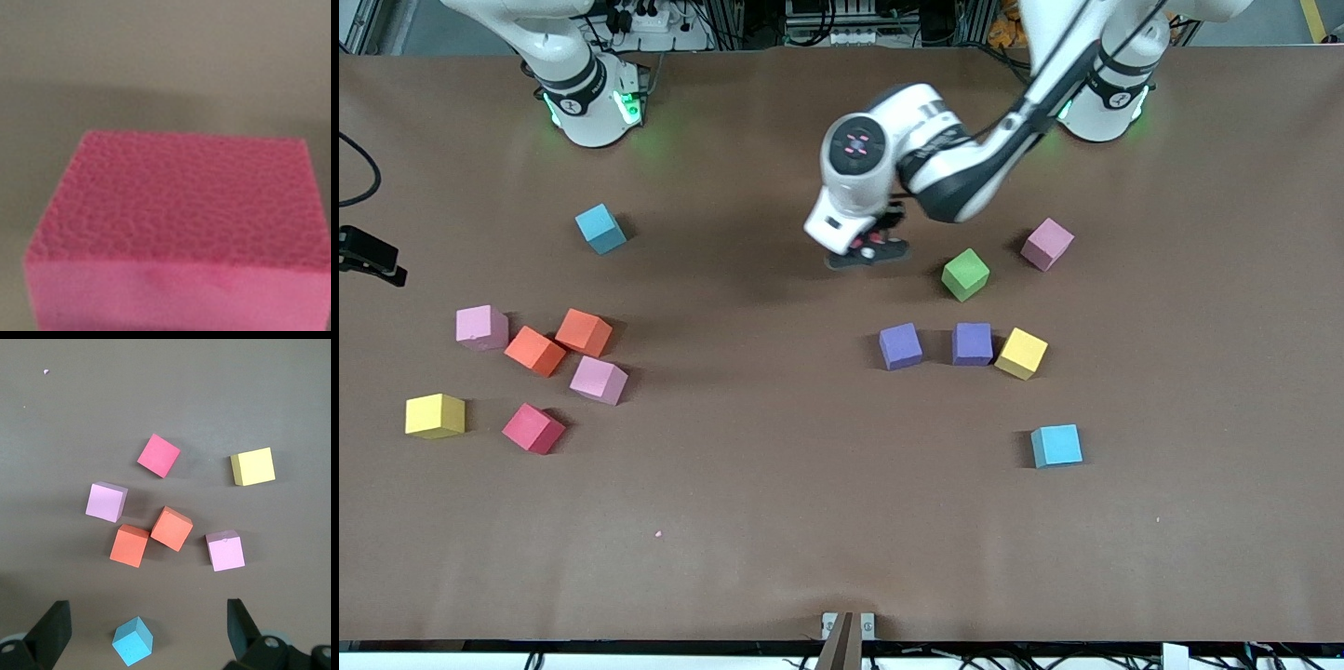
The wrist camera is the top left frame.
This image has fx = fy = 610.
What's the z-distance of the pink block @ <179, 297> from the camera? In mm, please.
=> 124 mm
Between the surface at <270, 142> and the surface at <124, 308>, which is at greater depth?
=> The surface at <270, 142>
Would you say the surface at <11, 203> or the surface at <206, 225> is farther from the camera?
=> The surface at <11, 203>
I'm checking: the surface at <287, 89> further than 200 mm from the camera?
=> Yes
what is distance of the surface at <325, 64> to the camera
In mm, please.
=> 241 mm
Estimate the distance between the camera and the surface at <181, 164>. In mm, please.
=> 156 mm
